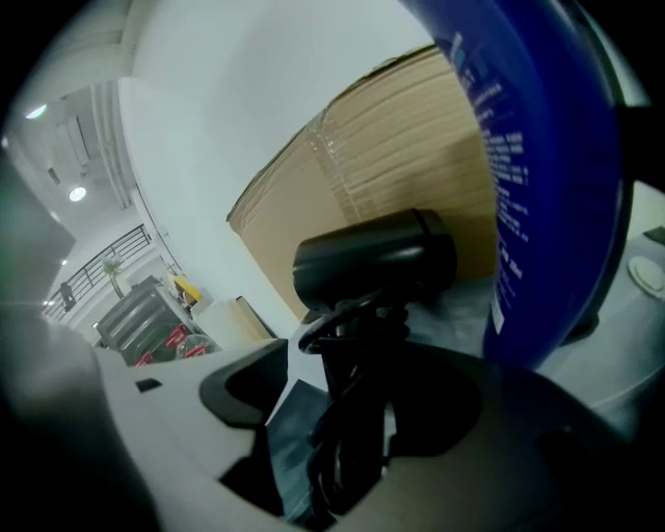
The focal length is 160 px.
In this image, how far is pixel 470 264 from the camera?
129 millimetres

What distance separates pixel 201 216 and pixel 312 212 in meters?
0.478

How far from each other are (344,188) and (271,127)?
0.147 metres

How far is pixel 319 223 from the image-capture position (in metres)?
0.197

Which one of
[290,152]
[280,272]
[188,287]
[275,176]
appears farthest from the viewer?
[188,287]

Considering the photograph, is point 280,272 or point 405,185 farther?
point 280,272

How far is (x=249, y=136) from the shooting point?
7.43 inches

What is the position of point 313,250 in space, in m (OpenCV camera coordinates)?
(-0.016, -0.011, 0.127)

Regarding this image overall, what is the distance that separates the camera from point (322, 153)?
14.3 cm

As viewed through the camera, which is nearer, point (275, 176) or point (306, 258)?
point (306, 258)

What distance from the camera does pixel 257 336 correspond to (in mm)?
702

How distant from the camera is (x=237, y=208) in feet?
0.902

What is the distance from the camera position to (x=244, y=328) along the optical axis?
751mm

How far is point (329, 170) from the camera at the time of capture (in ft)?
0.494

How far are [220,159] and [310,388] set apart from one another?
405 millimetres

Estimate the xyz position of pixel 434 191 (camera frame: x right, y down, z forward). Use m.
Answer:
(0.088, -0.063, 0.114)

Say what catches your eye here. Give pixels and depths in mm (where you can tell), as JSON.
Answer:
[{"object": "blue bottle", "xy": [530, 177]}, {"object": "black hair dryer", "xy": [375, 260], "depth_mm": 109}]

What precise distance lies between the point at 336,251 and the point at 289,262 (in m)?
0.180
